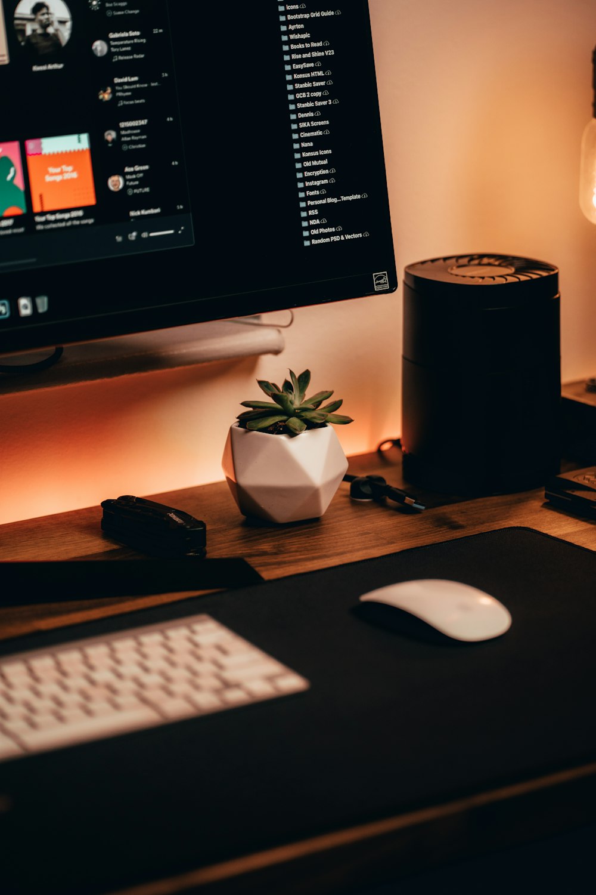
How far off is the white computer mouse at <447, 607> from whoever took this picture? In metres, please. 0.969 m
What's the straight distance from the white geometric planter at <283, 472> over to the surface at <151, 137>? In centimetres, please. 27.9 cm
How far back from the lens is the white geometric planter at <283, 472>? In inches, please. 45.1 in
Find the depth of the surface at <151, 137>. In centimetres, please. 107.8 cm
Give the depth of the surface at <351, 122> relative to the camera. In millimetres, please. 1144 mm
